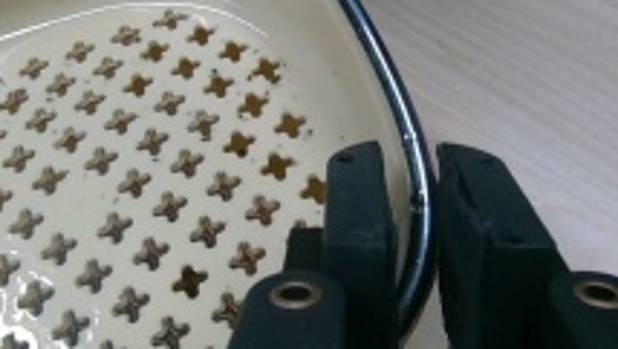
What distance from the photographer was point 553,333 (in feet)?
0.221

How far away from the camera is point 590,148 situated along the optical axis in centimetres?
24.4

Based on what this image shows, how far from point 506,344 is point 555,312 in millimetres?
12

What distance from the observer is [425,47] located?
11.12 inches

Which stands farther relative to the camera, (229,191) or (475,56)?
(475,56)

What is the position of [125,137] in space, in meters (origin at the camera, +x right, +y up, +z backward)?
(-0.044, 0.009, -0.156)

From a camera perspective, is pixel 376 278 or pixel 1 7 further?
pixel 1 7

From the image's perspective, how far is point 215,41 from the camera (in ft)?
0.542

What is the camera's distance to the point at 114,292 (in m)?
0.130

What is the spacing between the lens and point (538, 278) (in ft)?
0.241

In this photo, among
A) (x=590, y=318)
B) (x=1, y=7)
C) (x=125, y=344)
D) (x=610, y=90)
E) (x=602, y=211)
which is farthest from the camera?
(x=610, y=90)

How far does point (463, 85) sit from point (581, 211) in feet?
0.244

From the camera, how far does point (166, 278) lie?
0.128 metres

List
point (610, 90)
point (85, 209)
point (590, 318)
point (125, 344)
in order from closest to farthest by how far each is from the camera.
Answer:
point (590, 318) < point (125, 344) < point (85, 209) < point (610, 90)

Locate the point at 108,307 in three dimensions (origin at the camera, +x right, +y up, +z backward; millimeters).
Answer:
(-39, -26, -128)

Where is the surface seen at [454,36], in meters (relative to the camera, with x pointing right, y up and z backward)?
(0.067, 0.064, -0.283)

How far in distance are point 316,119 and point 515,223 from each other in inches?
2.80

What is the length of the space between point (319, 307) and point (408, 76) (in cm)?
22.0

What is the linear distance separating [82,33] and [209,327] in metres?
0.099

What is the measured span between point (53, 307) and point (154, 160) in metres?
0.038

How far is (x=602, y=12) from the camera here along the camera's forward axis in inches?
10.88

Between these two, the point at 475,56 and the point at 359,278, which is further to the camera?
the point at 475,56

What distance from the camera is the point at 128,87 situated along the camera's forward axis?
0.165 meters
